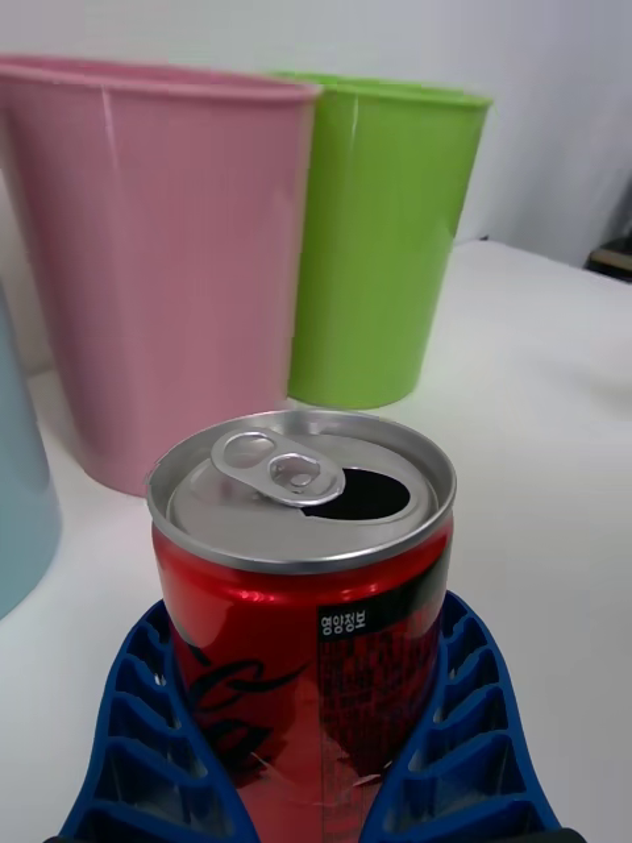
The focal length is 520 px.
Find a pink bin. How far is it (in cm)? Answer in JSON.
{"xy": [163, 246], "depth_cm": 23.8}
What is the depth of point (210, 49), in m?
0.402
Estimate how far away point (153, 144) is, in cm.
21.0
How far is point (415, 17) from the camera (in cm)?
53.9
